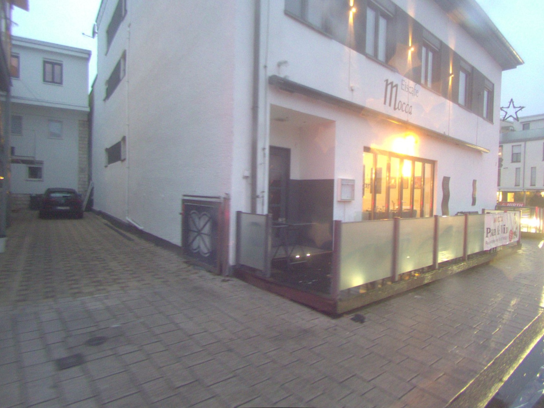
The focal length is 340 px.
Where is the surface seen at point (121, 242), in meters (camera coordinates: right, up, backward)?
(-4.19, -1.05, -9.54)

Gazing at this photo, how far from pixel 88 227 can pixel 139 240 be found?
4.53 m

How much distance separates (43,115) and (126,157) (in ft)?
42.3

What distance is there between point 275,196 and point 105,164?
12.4 m

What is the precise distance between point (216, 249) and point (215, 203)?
79 centimetres

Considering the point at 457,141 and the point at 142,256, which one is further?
the point at 457,141

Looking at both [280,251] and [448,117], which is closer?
[280,251]

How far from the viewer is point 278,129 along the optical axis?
25.0ft

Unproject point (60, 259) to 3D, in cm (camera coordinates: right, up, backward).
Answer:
(-426, -107, -693)

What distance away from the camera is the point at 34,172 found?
78.5 feet

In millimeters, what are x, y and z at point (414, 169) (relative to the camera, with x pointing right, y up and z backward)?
(4291, 995, -10027)

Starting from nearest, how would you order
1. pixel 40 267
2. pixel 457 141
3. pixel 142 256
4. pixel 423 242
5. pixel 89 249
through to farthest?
1. pixel 423 242
2. pixel 40 267
3. pixel 142 256
4. pixel 89 249
5. pixel 457 141

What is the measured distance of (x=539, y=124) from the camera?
44.8 m

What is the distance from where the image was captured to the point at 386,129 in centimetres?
867

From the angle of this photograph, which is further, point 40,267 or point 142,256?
point 142,256

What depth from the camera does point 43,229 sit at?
11950mm

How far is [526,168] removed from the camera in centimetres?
4495

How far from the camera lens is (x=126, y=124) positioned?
40.7 feet

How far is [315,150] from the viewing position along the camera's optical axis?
782 centimetres

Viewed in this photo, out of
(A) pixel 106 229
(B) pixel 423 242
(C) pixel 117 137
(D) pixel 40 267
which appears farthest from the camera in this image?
(C) pixel 117 137

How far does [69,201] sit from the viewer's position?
16.4m

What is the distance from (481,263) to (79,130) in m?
23.3

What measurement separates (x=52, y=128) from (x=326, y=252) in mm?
21471
